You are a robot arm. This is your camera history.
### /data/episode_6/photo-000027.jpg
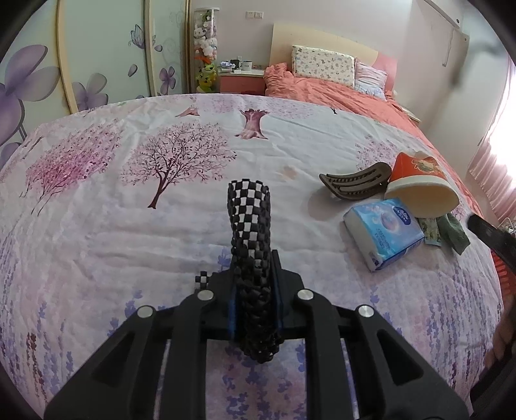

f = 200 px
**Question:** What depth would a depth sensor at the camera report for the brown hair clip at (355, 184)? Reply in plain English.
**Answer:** Relative to the camera, the brown hair clip at (355, 184) sits at a depth of 18 centimeters.

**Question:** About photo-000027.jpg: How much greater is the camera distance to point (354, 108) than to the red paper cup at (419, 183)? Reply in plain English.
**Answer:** Point (354, 108) is more remote from the camera than the red paper cup at (419, 183) by 101 centimeters.

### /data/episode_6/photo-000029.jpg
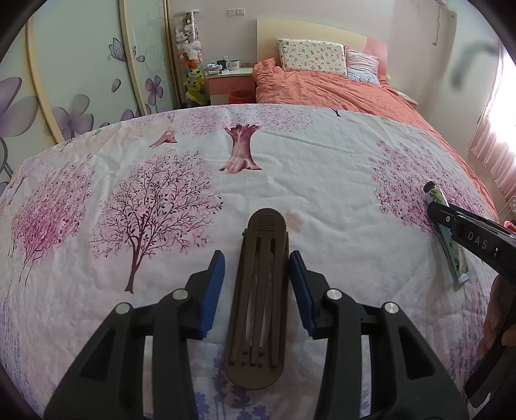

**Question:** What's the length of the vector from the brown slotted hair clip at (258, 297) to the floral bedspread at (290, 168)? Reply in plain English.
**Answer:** The distance of the brown slotted hair clip at (258, 297) from the floral bedspread at (290, 168) is about 13 centimeters.

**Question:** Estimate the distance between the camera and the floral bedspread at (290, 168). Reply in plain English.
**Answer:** The range from the camera to the floral bedspread at (290, 168) is 18 centimeters.

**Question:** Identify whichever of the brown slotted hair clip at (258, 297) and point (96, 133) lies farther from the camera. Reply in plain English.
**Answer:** Of the brown slotted hair clip at (258, 297) and point (96, 133), the one with the larger depth is point (96, 133).

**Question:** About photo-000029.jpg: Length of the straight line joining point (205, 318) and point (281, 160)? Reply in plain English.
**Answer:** The Euclidean distance from point (205, 318) to point (281, 160) measures 16 centimeters.

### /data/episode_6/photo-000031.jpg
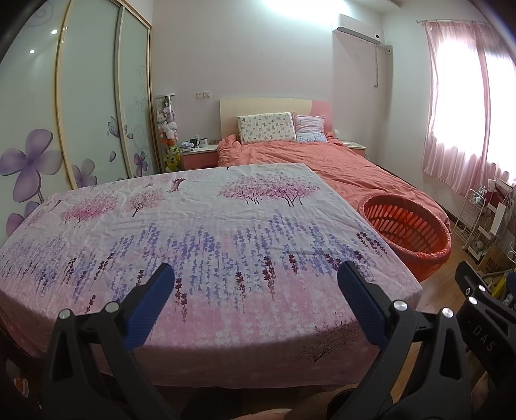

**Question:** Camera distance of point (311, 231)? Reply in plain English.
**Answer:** The distance from the camera to point (311, 231) comes out to 34 centimeters.

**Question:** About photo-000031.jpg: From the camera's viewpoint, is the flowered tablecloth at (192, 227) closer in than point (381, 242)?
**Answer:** no

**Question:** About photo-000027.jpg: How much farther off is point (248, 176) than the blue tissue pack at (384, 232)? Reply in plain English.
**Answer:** Relative to the camera, point (248, 176) is deeper than the blue tissue pack at (384, 232) by 5 centimeters.

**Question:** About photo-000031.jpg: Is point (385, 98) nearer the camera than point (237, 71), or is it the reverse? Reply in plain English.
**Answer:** Between point (385, 98) and point (237, 71), the one more in the foreground is point (237, 71).

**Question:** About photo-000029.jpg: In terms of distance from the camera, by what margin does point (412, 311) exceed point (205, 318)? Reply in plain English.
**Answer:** With point (205, 318) set to zero depth, point (412, 311) sits at 3 centimeters.

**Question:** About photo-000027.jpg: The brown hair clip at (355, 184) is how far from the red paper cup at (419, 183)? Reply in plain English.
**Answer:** A string stretched from the red paper cup at (419, 183) to the brown hair clip at (355, 184) would measure 7 centimeters.

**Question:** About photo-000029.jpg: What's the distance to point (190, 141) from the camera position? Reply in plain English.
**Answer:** From the lens, point (190, 141) is about 21 centimeters away.

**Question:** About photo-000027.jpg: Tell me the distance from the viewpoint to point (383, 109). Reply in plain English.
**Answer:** The estimated depth of point (383, 109) from the camera is 130 centimeters.

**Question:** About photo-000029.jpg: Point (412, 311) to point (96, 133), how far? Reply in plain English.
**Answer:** A straight line from point (412, 311) to point (96, 133) would be 50 centimeters long.

